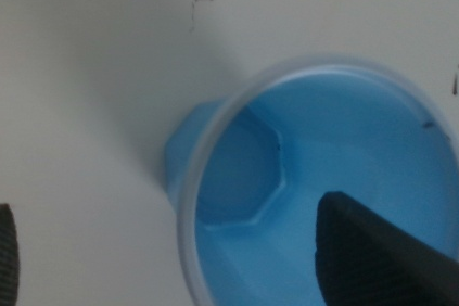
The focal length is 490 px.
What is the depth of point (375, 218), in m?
0.101
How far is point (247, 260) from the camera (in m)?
0.176
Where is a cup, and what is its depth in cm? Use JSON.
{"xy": [328, 165], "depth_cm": 16.8}
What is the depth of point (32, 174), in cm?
16.6
